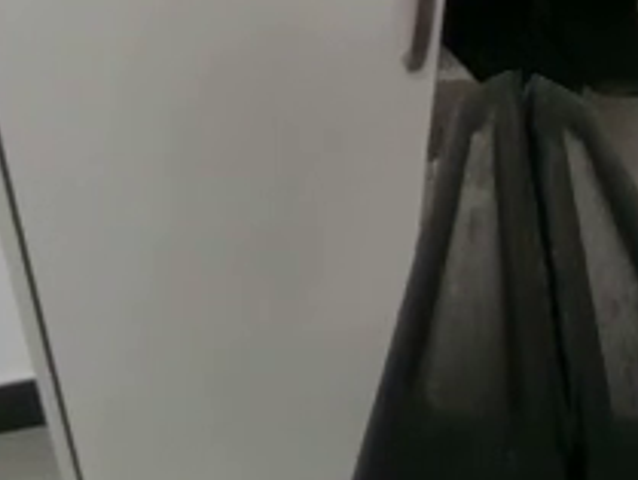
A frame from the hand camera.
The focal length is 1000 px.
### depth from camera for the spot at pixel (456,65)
Looks like 502 mm.

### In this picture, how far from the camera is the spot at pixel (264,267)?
I'd estimate 486 mm.

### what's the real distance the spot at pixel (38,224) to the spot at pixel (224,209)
About 77 mm apart.

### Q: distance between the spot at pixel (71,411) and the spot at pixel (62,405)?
About 5 mm apart.

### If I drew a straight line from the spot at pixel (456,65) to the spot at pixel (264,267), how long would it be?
Around 139 mm, point to point.

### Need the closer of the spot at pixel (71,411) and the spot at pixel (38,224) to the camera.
Closer: the spot at pixel (38,224)

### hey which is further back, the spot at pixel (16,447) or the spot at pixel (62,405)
The spot at pixel (16,447) is further away.

